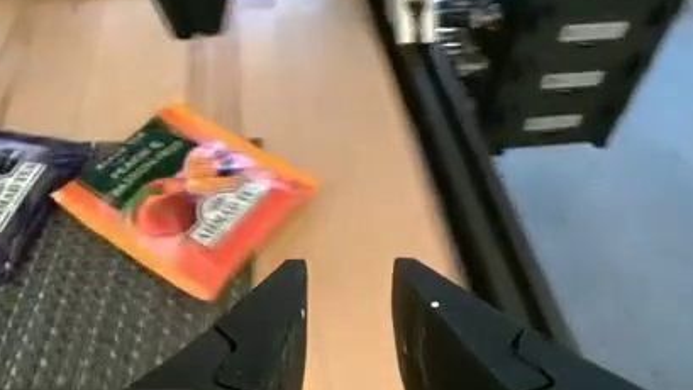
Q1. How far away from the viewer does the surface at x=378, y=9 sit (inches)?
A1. 12.2 inches

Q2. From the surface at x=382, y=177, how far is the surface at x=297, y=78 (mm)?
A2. 74 millimeters

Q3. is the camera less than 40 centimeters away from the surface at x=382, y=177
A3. yes

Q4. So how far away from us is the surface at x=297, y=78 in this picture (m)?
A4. 0.265 meters

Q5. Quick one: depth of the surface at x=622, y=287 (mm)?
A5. 1239 millimeters

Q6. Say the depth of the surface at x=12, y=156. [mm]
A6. 214 millimeters

